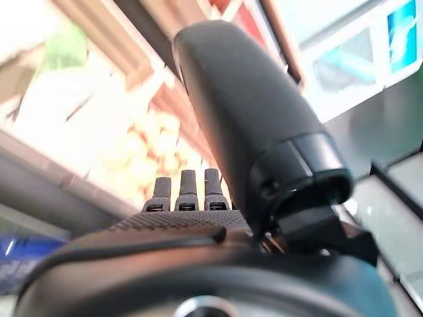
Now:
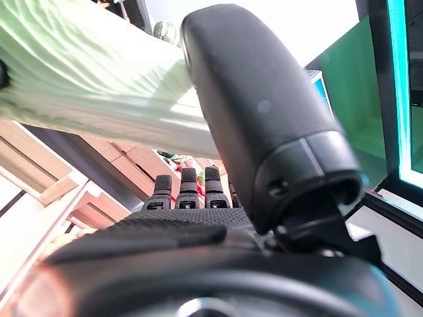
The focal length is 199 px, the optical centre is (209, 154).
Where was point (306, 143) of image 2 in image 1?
moved
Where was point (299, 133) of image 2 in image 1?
moved
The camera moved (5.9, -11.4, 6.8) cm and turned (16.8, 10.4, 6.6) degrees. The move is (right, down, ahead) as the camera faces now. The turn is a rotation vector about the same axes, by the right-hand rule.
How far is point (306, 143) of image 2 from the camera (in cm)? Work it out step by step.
Same point in image 1: it moved, so can't triangulate
Depth ≈ 4.8 cm
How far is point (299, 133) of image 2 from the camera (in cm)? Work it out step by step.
Same point in image 1: it moved, so can't triangulate
Depth ≈ 4.9 cm
